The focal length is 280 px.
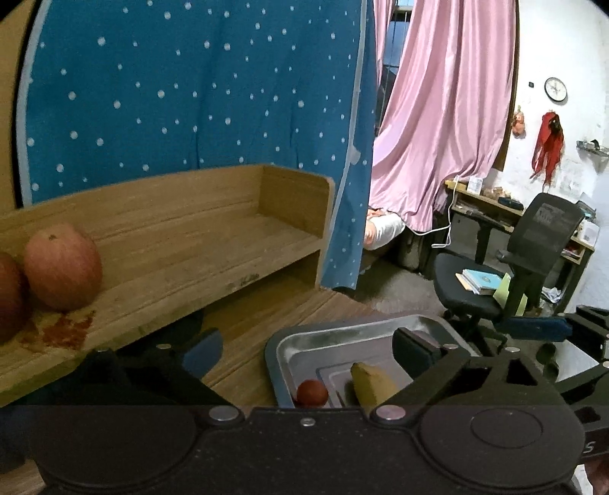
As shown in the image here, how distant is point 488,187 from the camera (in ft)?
5.810

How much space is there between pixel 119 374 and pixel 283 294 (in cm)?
26.7

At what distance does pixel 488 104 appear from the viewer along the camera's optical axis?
1550 mm

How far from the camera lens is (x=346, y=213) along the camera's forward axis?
0.466 m

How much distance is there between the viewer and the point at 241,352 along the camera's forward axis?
244 millimetres

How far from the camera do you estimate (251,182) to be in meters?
0.345

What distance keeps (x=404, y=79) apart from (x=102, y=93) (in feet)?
7.600

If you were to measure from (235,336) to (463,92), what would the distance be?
2255 mm

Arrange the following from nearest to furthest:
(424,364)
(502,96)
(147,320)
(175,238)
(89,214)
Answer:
(424,364) → (147,320) → (89,214) → (175,238) → (502,96)

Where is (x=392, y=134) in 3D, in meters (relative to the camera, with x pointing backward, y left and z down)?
(-1.954, -0.652, -0.980)

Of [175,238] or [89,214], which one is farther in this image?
[175,238]

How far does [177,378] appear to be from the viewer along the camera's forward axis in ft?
0.238

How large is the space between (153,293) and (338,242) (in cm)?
34.9

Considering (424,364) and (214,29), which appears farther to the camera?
(214,29)

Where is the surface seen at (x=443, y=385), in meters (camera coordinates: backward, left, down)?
(-0.066, -0.037, 0.033)

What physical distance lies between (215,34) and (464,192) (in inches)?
73.24

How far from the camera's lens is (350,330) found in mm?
272

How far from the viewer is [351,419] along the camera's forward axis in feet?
0.179

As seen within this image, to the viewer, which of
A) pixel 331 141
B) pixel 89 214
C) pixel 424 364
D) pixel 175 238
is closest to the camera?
pixel 424 364

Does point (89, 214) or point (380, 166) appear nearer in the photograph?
point (89, 214)

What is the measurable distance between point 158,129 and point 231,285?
0.176m

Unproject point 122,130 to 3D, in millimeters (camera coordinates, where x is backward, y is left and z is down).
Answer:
(-205, 173, -125)

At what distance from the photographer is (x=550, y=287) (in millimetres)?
1587
